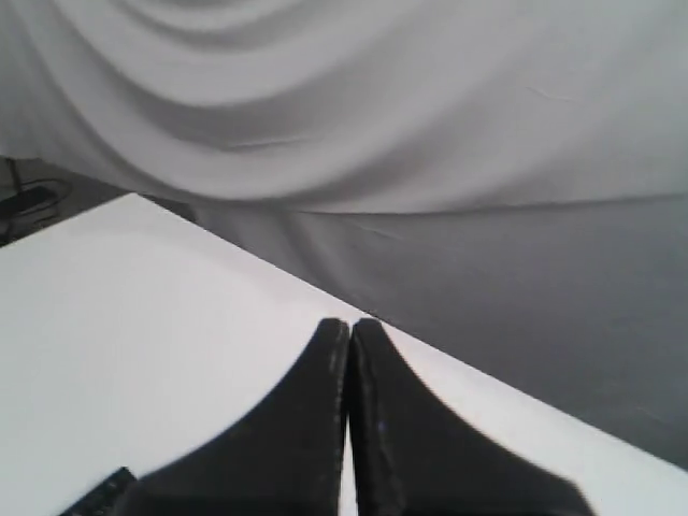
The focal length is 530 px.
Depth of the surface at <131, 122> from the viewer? 1.29 meters
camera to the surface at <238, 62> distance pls 1.03 meters
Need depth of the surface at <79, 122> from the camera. 1.39 meters
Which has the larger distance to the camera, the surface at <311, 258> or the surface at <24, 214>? the surface at <24, 214>
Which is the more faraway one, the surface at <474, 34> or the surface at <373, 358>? the surface at <474, 34>
